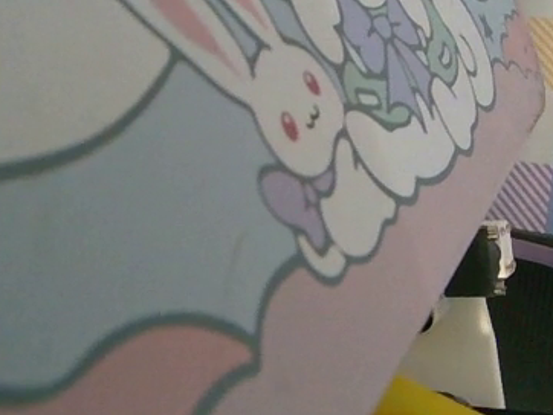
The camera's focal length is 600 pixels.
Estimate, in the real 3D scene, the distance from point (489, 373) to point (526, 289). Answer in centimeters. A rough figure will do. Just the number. 32
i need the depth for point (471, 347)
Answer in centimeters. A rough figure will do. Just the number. 20
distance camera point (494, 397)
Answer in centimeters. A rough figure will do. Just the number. 20
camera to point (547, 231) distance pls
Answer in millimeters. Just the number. 690
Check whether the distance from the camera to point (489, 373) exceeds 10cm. yes
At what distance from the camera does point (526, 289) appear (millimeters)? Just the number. 491
